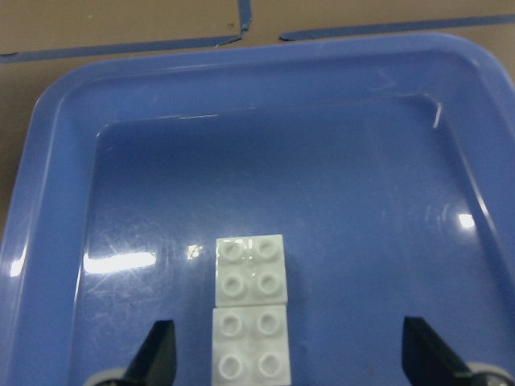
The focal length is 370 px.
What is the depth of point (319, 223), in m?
0.203
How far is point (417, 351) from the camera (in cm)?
13.2
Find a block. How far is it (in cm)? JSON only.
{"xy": [251, 351], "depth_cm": 15.5}
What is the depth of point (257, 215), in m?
0.206
